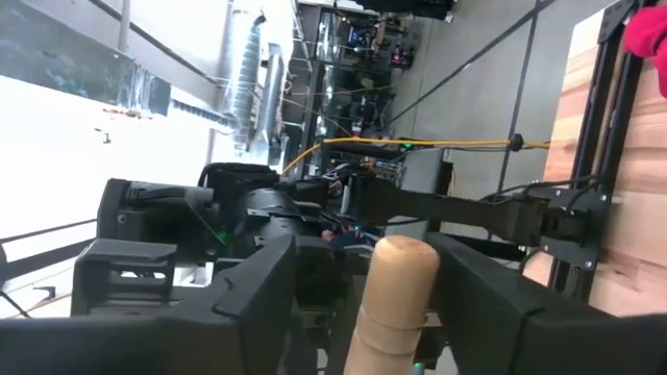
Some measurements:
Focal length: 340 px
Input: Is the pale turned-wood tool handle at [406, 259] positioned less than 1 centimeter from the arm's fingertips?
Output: no
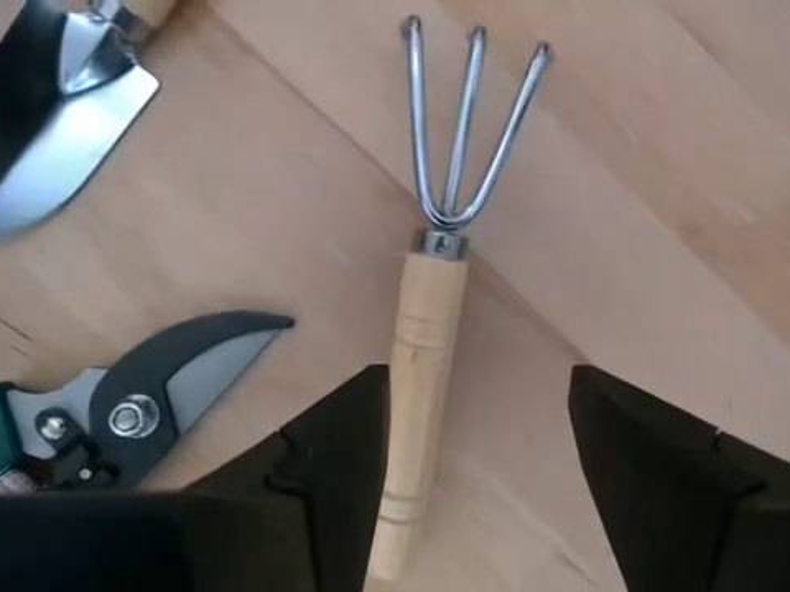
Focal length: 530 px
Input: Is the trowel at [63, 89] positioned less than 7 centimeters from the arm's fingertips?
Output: no
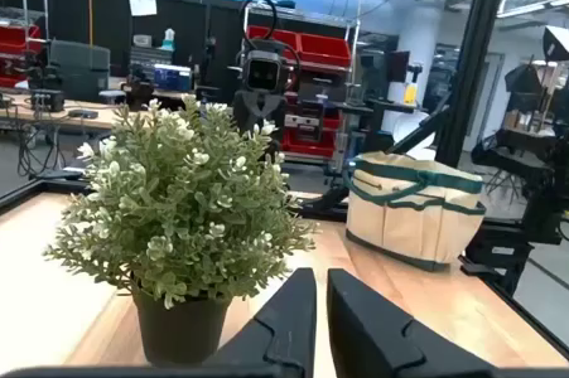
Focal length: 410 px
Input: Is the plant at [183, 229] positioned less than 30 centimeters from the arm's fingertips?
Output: yes
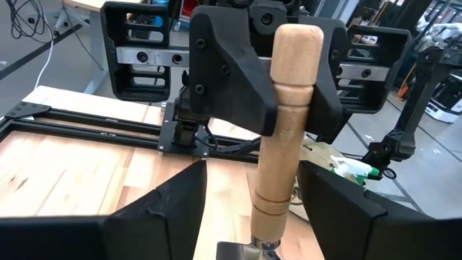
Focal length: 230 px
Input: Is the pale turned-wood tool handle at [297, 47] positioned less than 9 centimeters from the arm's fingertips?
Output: yes
